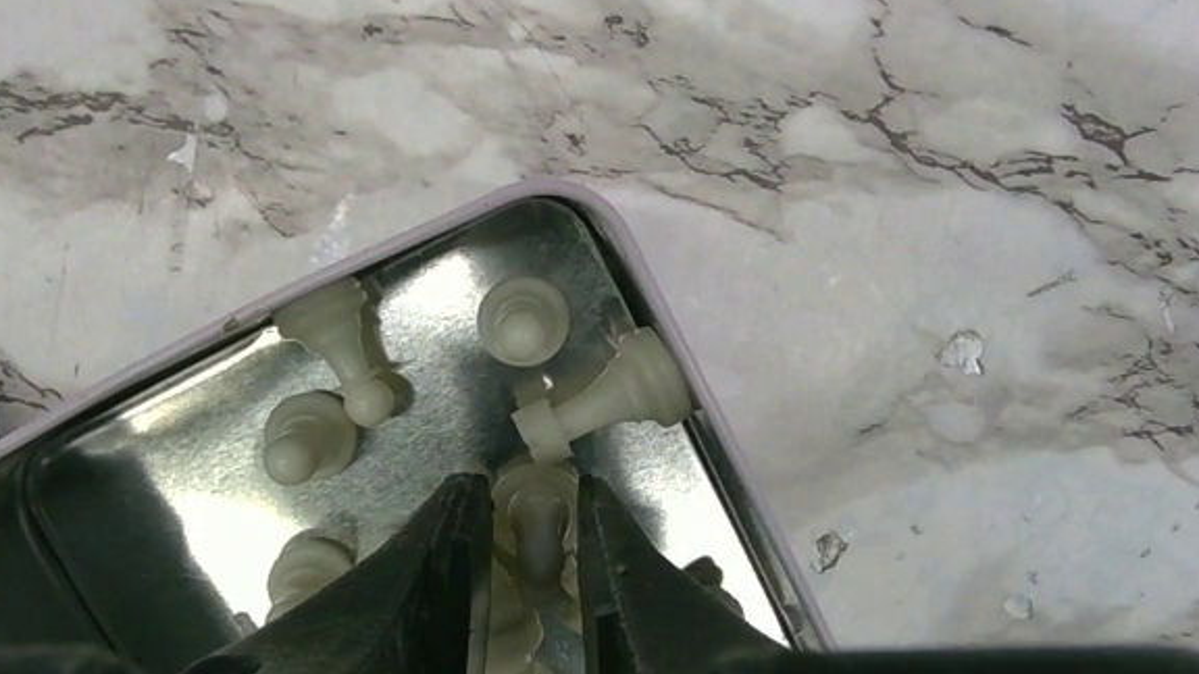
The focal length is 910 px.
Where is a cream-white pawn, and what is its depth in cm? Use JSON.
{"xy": [640, 385], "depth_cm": 14.8}
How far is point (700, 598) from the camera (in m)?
0.091
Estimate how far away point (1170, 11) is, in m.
0.162
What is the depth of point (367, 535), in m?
0.166
